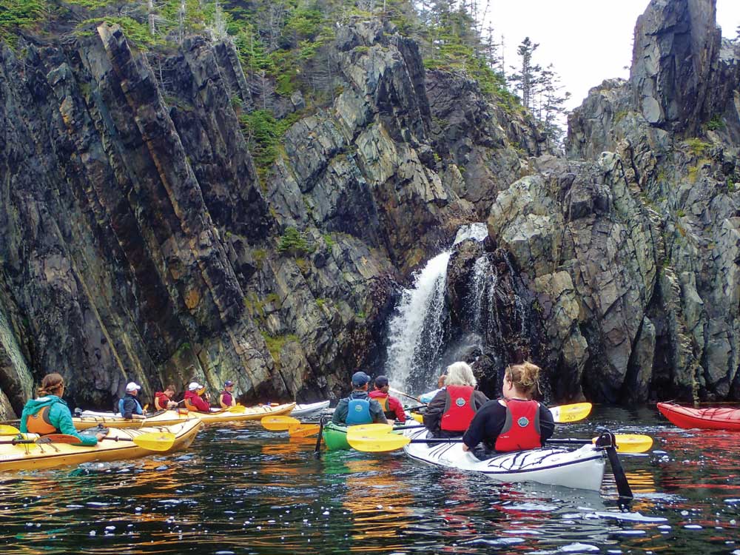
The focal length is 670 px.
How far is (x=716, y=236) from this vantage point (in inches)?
1437

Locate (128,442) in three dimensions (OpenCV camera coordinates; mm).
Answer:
(-4943, 3384, 13711)

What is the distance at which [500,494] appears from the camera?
29.5 ft

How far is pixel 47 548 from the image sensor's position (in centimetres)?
652

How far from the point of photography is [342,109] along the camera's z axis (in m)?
40.2

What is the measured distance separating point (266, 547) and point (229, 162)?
97.4 ft

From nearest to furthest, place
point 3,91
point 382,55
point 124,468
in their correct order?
point 124,468 < point 3,91 < point 382,55

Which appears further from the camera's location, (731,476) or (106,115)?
(106,115)

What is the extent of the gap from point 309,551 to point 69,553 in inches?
89.6

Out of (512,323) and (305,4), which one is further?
(305,4)

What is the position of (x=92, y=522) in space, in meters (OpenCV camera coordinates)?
(-3.19, 2.82, 7.71)

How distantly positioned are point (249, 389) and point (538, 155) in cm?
3208

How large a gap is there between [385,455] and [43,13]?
1128 inches

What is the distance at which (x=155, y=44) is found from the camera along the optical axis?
34062mm

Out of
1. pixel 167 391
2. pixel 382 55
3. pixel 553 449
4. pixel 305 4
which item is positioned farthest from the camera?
pixel 305 4

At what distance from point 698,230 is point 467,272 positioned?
45.9ft

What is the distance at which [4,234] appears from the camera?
27344 millimetres

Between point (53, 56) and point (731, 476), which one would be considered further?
point (53, 56)

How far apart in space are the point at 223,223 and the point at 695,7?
33776 mm

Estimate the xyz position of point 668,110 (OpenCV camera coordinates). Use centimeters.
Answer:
(1923, -1075, 4316)

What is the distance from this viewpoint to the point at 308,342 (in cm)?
3266

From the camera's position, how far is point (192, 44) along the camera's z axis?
113ft

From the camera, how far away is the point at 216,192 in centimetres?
3384
